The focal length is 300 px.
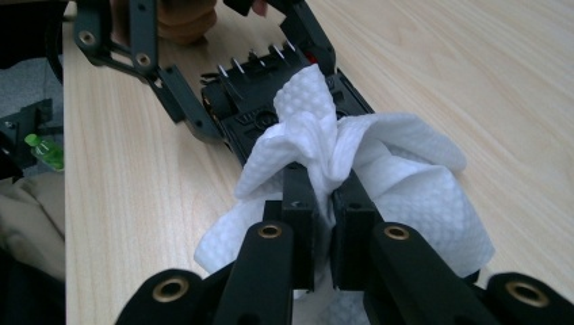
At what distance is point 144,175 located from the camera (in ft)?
0.545

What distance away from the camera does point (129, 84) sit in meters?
0.212

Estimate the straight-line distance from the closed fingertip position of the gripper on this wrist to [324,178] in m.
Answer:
0.024

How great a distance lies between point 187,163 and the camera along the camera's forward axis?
16.9 centimetres

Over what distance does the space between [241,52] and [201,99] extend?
0.054 metres

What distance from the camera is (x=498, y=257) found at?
12.7 cm

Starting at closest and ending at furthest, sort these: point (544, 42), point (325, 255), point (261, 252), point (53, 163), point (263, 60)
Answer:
point (261, 252) < point (325, 255) < point (263, 60) < point (544, 42) < point (53, 163)

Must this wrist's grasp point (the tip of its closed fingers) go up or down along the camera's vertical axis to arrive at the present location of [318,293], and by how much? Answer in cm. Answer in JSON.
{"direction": "down", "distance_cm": 3.2}

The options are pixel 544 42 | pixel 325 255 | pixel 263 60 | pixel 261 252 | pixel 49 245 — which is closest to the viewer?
pixel 261 252

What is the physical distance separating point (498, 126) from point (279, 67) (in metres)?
0.128

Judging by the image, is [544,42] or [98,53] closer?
[98,53]

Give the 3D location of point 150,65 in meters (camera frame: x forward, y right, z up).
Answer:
(0.131, -0.061, 0.043)

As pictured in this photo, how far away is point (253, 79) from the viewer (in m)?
0.145

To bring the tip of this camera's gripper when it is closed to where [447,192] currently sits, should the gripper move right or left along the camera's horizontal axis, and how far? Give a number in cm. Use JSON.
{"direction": "right", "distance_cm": 4.4}

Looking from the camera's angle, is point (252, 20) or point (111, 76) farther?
point (252, 20)

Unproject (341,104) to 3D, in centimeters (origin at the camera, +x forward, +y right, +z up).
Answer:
(12.9, 2.4, 2.5)

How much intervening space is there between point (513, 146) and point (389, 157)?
3.84 inches

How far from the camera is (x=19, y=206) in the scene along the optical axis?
265 millimetres

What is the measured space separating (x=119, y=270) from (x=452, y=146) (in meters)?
0.161

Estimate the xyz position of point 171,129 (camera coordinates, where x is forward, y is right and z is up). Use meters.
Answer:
(0.184, -0.072, 0.021)

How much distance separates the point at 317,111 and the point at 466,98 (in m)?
0.128

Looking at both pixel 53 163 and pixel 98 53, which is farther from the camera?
pixel 53 163

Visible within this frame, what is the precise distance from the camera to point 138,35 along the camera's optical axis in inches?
5.07

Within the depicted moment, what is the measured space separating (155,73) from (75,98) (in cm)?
11.6

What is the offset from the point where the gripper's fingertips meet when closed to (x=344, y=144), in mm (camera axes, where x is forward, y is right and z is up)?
(-20, 9, 12)

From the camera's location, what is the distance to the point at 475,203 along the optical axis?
0.141 m

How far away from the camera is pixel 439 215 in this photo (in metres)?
0.093
